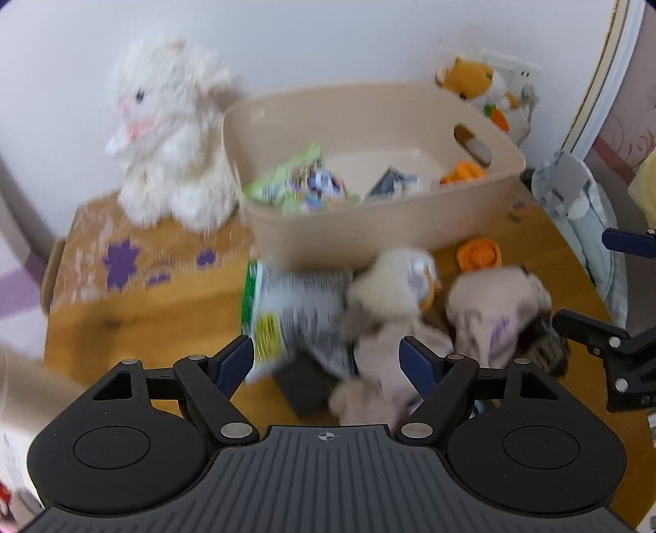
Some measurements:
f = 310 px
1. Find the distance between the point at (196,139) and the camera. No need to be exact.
26 cm.
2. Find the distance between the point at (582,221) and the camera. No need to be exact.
44 cm.
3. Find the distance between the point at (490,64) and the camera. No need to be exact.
36 cm.
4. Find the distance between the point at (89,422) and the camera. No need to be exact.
5 cm.
